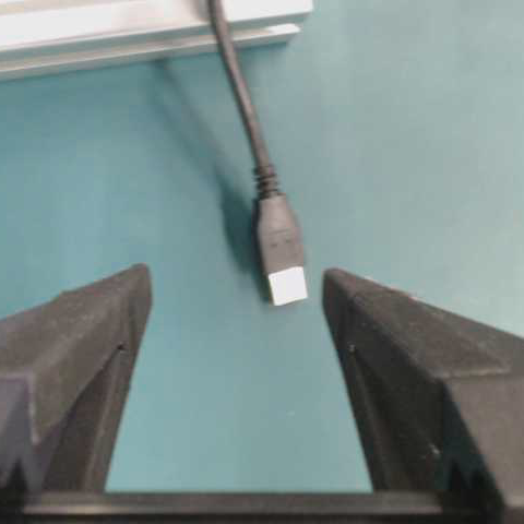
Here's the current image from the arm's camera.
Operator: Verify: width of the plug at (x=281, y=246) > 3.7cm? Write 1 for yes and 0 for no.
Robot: 0
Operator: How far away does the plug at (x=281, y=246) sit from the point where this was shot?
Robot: 245mm
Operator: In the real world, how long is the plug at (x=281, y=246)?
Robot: 40mm
